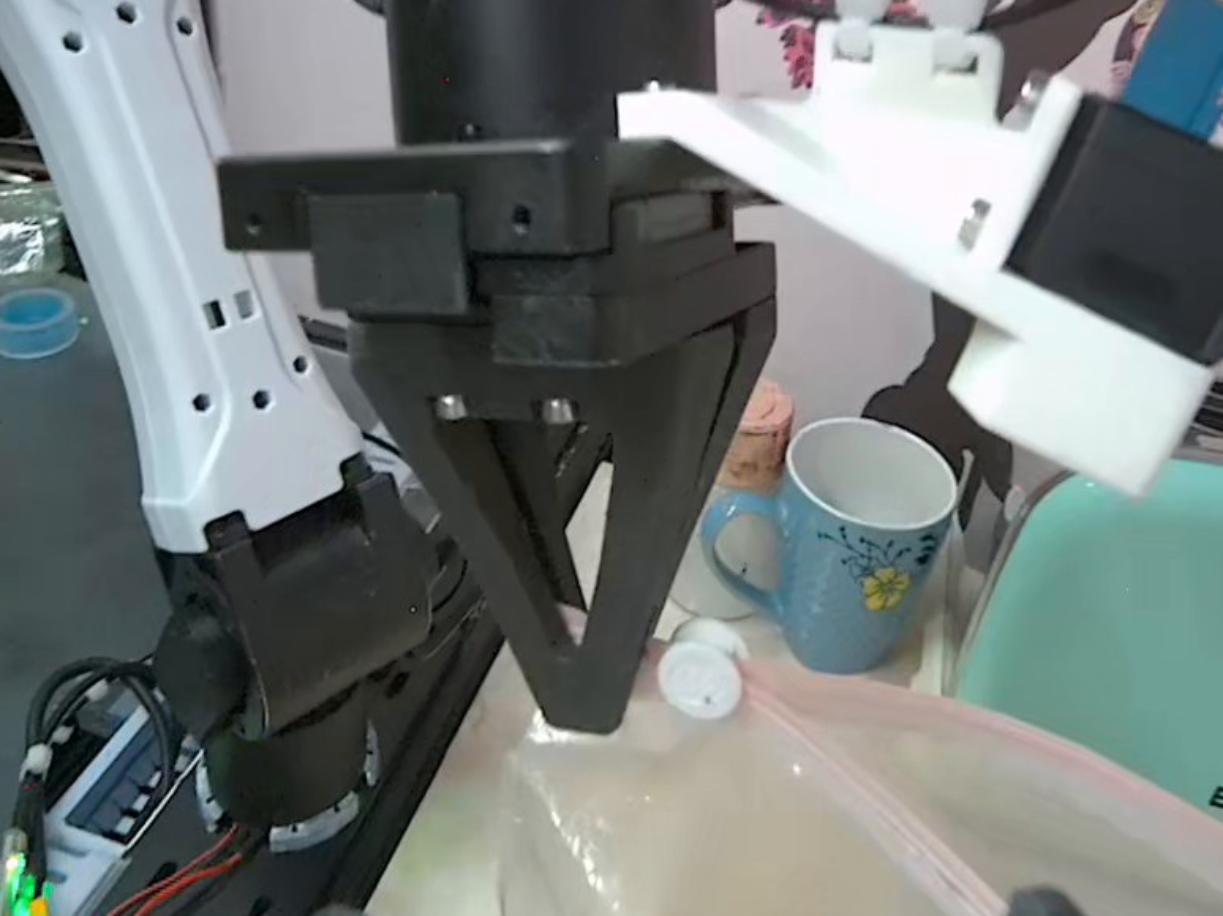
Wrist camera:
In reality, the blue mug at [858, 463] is 11.3 centimeters wide.
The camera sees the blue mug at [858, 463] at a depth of 53.6 centimeters.
